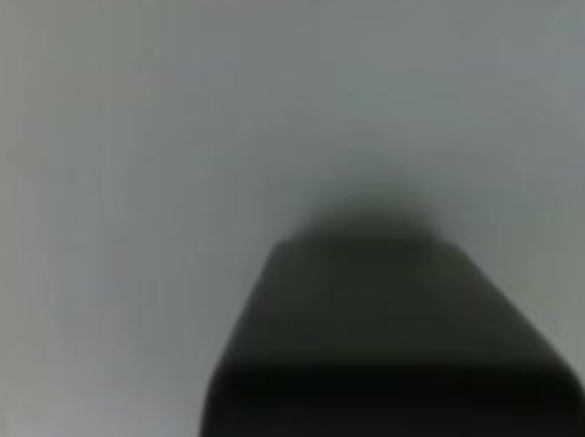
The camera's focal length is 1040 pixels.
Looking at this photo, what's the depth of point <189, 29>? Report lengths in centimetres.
Approximately 18.3 cm.
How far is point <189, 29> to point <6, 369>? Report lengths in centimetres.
Looks like 6.9 cm.
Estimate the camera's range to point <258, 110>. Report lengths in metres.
0.185 m or so.
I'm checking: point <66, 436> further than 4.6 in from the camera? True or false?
True
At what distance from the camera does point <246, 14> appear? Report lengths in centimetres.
It's roughly 18.3 cm from the lens.
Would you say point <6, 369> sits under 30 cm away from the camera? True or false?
True
